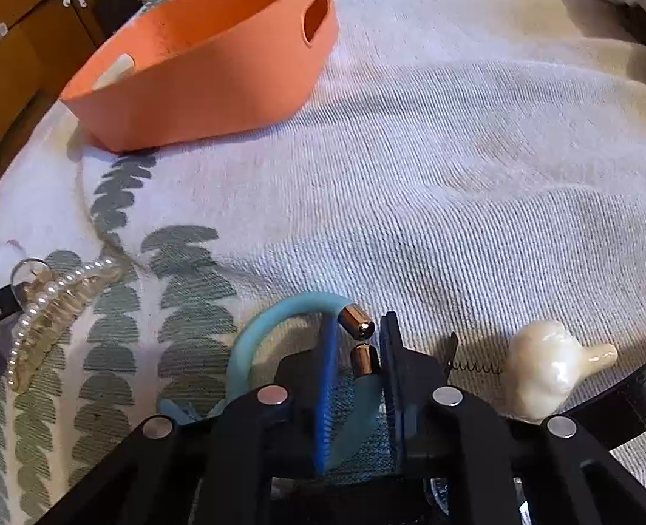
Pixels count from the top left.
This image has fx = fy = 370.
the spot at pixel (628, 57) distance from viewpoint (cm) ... 15.9
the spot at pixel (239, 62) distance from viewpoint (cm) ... 15.9
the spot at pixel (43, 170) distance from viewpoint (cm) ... 26.7
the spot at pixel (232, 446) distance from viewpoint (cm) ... 6.6
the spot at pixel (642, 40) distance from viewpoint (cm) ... 17.6
